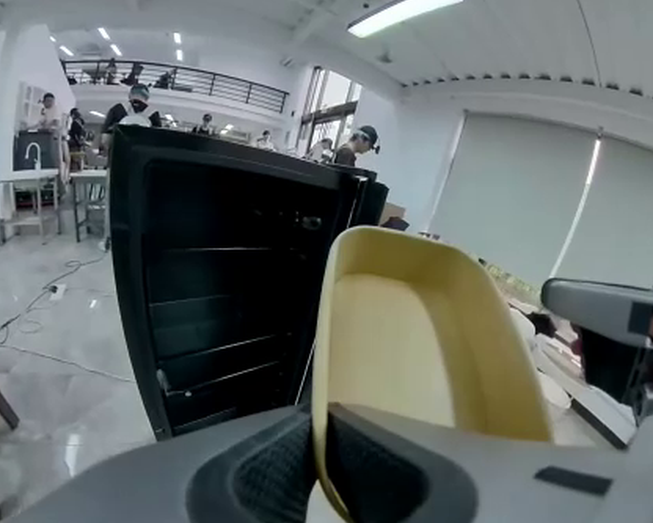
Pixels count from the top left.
<question>Which one is farther, camera-wise: pixel (438, 404) or pixel (325, 390)?</question>
<answer>That's pixel (438, 404).</answer>
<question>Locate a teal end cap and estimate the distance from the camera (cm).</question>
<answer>I don't see the teal end cap anywhere in the frame.</answer>
<question>Who is nearer to the camera, pixel (310, 354) or pixel (383, 465)?</question>
<answer>Pixel (383, 465) is the nearer one.</answer>
<question>Which is closer to the camera if you compare pixel (270, 157) and the yellow container @ (412, 336)?</question>
<answer>The yellow container @ (412, 336) is nearer the lens.</answer>
